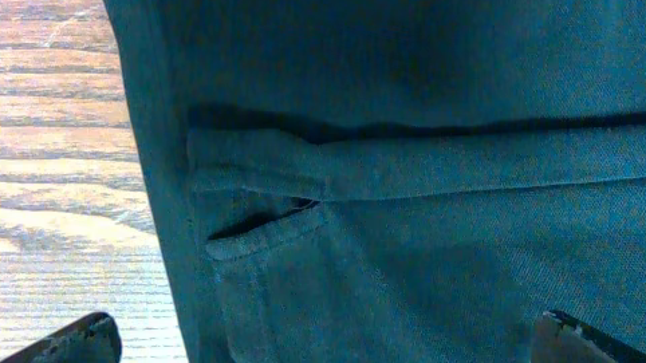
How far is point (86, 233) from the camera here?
173 millimetres

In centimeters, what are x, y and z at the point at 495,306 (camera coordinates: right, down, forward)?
(6.8, 4.9, 17.1)

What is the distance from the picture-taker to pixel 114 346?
0.313 feet

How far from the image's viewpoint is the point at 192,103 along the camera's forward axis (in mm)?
166

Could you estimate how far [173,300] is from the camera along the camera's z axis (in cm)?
17.6

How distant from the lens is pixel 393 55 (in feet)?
0.526

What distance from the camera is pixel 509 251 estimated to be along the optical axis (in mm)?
169

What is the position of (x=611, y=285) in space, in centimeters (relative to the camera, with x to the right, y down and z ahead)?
(11.4, 4.1, 16.9)

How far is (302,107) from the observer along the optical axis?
165 millimetres

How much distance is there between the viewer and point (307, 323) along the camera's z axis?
17.4 centimetres

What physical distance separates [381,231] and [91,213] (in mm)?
114

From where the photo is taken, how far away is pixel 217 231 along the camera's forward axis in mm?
170

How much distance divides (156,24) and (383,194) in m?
0.106

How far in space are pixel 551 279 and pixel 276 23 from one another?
144 millimetres

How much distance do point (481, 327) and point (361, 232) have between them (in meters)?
0.062

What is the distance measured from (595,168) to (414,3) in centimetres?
9.2

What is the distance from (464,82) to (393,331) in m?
0.100

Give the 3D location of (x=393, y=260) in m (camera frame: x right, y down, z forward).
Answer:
(0.028, 0.031, 0.170)
